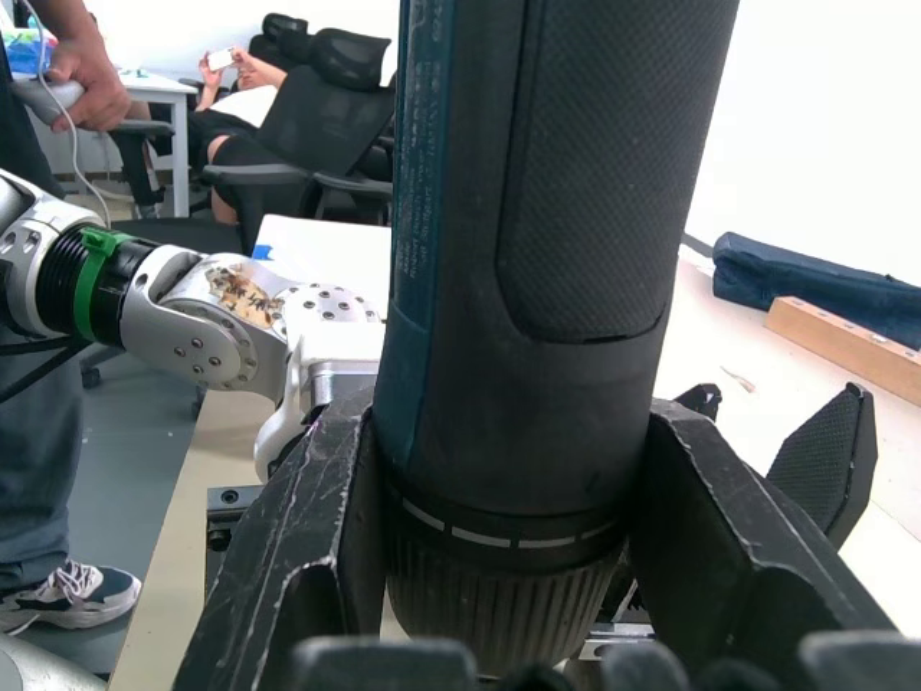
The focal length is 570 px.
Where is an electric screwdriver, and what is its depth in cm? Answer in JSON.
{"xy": [554, 115], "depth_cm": 5.6}
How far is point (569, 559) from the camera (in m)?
0.075
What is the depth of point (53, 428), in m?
0.797
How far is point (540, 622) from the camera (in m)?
0.080
